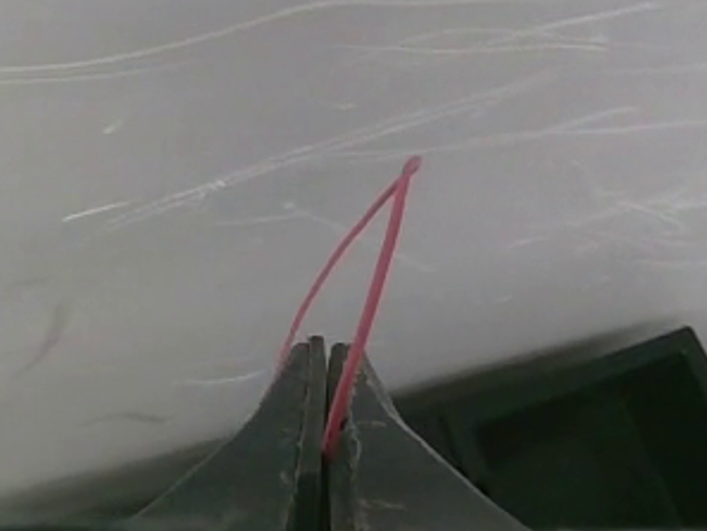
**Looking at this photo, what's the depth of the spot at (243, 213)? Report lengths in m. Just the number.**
0.206

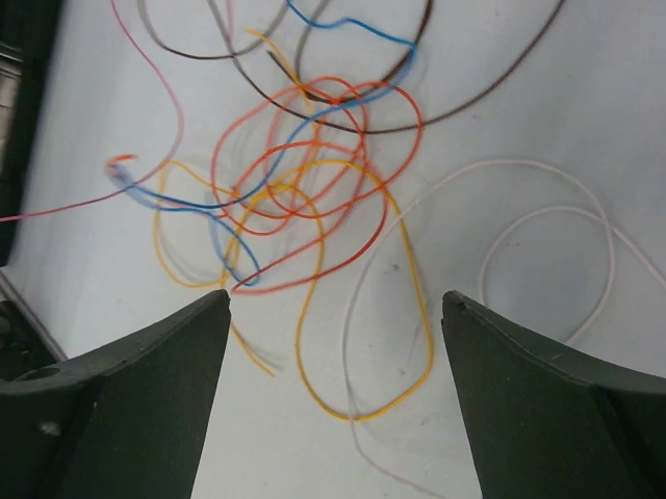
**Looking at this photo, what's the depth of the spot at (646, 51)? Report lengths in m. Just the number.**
0.164

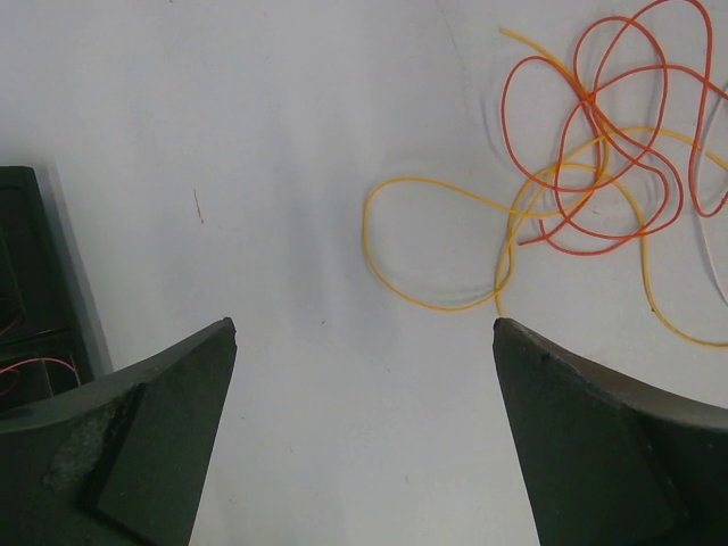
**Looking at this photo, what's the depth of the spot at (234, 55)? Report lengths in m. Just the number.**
0.307

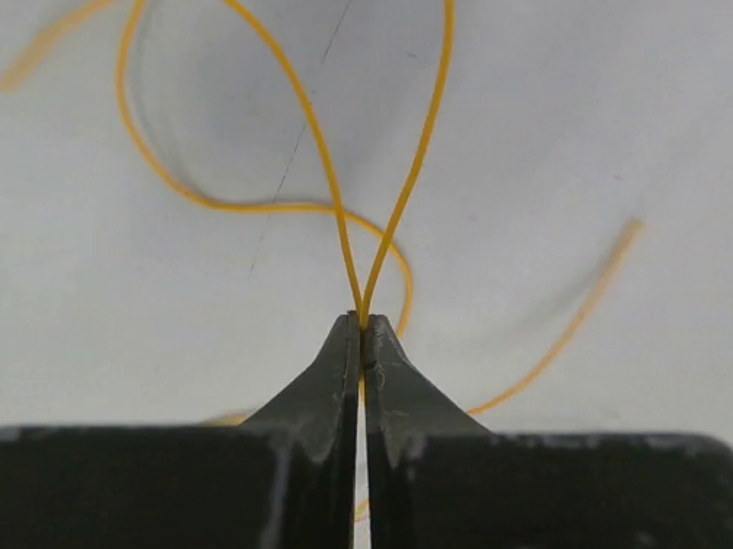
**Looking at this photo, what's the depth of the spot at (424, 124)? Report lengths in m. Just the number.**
0.183

